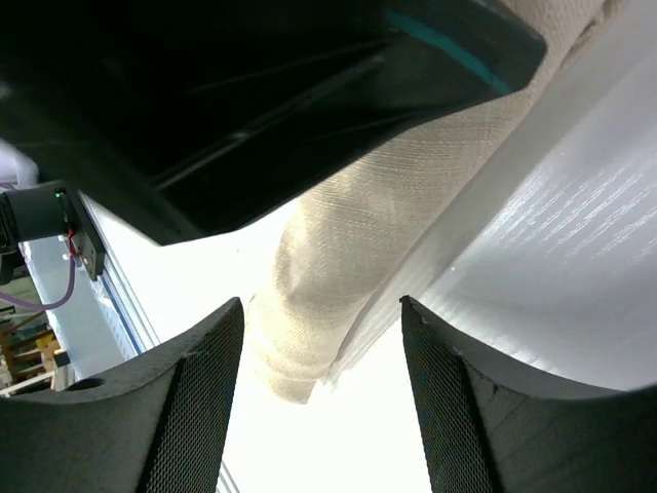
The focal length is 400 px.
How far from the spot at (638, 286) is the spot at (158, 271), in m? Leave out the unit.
0.346
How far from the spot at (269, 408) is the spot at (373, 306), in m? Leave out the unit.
0.141
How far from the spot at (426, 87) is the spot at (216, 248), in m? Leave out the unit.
0.219
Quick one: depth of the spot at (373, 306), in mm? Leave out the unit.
182
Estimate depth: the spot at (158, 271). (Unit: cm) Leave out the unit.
36.0
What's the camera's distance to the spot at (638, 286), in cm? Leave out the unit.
10.9
